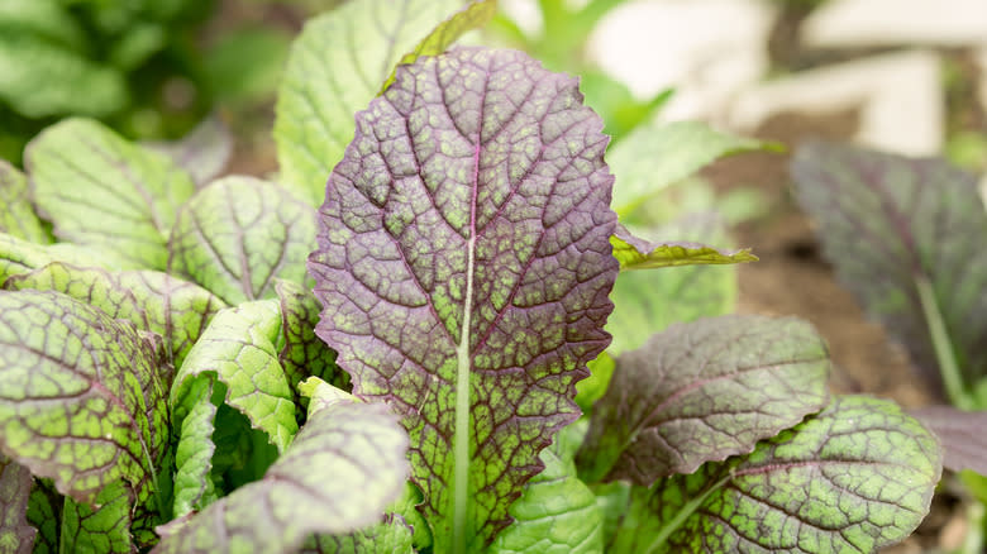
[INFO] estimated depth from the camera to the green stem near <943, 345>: 55cm
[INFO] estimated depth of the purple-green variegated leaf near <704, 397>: 42cm
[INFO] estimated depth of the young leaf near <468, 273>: 39cm
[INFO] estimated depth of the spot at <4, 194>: 44cm
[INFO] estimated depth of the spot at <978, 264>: 55cm
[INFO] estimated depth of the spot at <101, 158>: 49cm
